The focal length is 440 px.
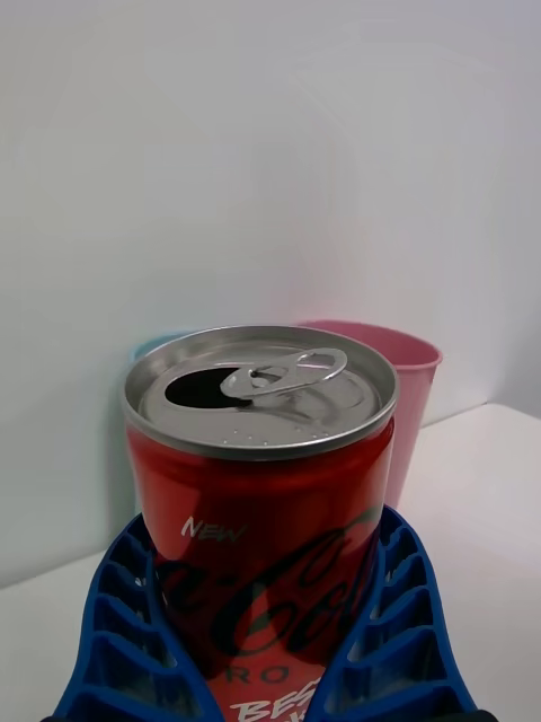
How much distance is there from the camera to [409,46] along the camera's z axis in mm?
476

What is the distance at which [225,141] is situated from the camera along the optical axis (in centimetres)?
39.0

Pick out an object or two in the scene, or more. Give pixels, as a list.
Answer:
- pink bin [404, 395]
- can [262, 496]
- light blue bin [158, 342]

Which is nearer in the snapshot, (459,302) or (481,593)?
(481,593)

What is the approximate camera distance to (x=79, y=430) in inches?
15.70

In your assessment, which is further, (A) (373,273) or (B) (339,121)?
(A) (373,273)

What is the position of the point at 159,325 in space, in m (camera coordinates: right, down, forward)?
(-0.102, -0.035, 0.412)

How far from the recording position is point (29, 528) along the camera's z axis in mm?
402

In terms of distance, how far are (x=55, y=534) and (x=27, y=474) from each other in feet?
0.249

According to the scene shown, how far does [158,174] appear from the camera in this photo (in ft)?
1.197

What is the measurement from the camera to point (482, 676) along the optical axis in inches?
14.54

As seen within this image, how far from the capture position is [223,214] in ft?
1.354

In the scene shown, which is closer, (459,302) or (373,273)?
(373,273)

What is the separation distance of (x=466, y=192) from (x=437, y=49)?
0.193m

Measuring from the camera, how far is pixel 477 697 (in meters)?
0.352

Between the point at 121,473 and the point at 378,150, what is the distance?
0.448 meters

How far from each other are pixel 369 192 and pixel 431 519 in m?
0.412

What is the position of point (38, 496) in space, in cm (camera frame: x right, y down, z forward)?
(-20.7, 12.0, 39.7)
